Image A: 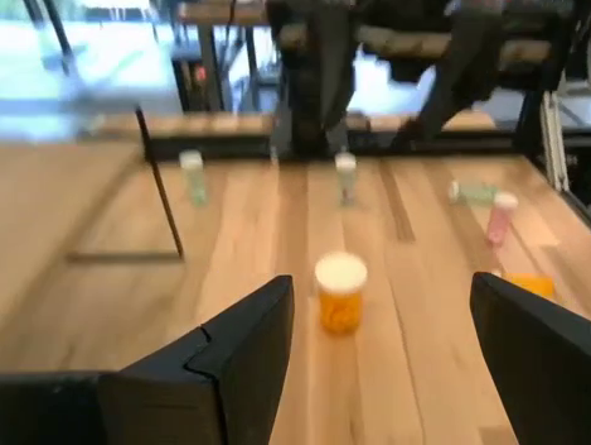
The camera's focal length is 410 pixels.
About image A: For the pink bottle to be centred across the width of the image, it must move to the left.
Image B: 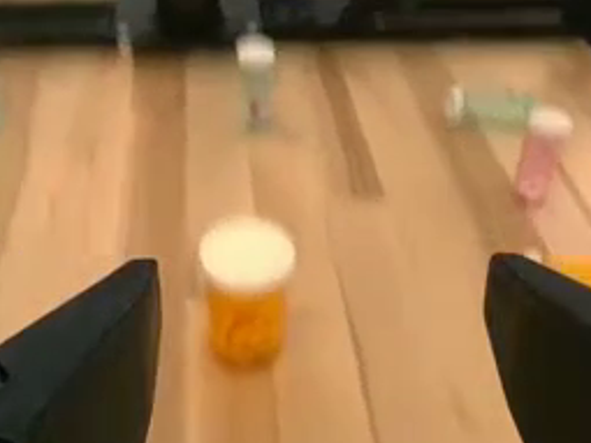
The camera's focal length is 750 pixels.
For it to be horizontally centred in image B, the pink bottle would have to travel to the left.
